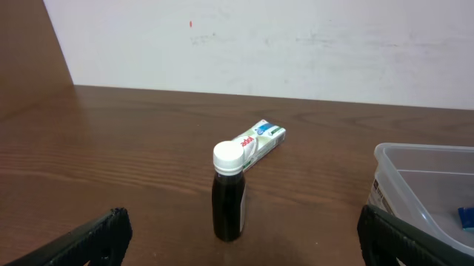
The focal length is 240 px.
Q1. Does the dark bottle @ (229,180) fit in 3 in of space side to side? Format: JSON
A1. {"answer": true}

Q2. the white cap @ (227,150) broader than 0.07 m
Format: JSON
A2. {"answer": false}

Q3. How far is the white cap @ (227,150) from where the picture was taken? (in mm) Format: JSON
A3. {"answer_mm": 231}

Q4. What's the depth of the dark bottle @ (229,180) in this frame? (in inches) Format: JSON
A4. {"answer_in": 9.2}

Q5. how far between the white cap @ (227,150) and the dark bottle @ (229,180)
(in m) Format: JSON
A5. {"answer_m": 0.030}

